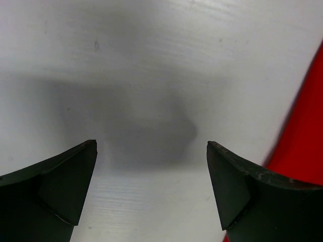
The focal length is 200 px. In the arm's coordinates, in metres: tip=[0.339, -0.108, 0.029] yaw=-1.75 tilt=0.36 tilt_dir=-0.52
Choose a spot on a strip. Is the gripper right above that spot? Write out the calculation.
Strip: at (305, 131)
Going straight down, the gripper lands at: (148, 130)
Error right in the picture ≈ 0.139 m
Error up in the picture ≈ -0.005 m
Picture right, in the arm's axes = (cos(yaw), sin(yaw)) = (cos(-1.75), sin(-1.75)) = (-0.178, -0.984)
Picture up, in the arm's axes = (-sin(yaw), cos(yaw)) = (0.984, -0.178)
Move = error right × picture right + error up × picture up = 0.139 × (-0.178, -0.984) + (-0.005) × (0.984, -0.178) = (-0.030, -0.136) m
Goal = tip + move = (0.339, -0.108) + (-0.030, -0.136) = (0.309, -0.244) m
Distance to move = √((-0.030)² + (-0.136)²) = 0.139 m
Lined up (within 0.02 m)? 0.139 ≥ 0.02, so no
